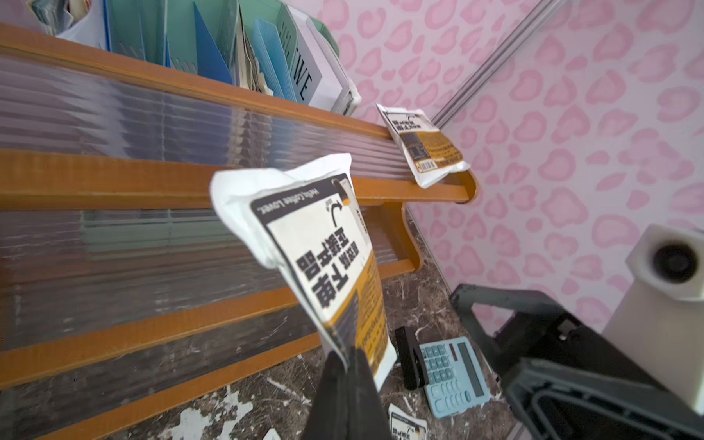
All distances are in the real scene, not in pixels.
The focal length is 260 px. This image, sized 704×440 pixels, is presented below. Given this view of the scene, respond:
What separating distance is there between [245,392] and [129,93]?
14.04 inches

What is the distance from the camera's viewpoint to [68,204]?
0.117m

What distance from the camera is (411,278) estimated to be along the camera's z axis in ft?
2.202

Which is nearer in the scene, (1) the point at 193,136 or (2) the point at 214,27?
(1) the point at 193,136

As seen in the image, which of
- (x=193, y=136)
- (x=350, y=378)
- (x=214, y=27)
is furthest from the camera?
(x=214, y=27)

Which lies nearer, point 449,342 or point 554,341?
point 554,341

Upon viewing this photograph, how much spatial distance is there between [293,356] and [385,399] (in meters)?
0.192

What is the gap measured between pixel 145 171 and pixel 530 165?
78.0cm

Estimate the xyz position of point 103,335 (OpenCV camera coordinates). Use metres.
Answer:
(-0.187, 0.081, 0.195)

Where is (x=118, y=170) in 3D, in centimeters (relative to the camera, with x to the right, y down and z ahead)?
(-11.6, -2.3, 12.8)

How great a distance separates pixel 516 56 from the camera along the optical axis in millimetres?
679

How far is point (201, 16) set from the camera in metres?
0.334

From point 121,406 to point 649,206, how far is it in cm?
89.1

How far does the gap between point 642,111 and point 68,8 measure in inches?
33.88

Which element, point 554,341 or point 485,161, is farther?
point 485,161

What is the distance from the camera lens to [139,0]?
29.9 cm

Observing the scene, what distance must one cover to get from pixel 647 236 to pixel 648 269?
0.75 inches

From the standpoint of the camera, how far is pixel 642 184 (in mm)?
532

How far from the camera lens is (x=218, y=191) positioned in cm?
6.7

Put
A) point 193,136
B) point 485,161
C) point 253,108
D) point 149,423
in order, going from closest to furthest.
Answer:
point 193,136
point 253,108
point 149,423
point 485,161

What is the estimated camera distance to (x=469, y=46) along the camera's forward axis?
637mm

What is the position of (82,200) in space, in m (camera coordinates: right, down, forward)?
(-0.125, -0.009, 0.118)

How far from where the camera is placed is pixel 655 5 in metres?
0.508
